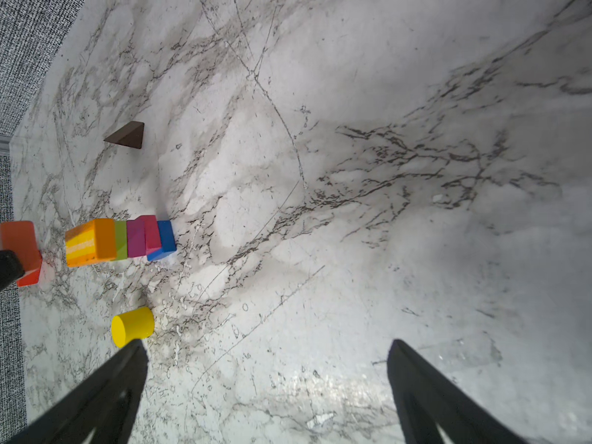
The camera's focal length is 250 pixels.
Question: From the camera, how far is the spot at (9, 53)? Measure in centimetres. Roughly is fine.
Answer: Looks like 40 cm.

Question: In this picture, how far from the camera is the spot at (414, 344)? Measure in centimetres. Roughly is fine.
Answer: Maybe 14 cm.

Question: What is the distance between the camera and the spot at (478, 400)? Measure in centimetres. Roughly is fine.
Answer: Its depth is about 13 cm.

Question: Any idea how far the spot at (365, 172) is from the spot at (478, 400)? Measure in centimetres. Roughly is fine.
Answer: About 12 cm apart.

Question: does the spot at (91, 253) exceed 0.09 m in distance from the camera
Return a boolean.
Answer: True

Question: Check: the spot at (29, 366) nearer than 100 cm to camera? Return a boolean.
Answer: True

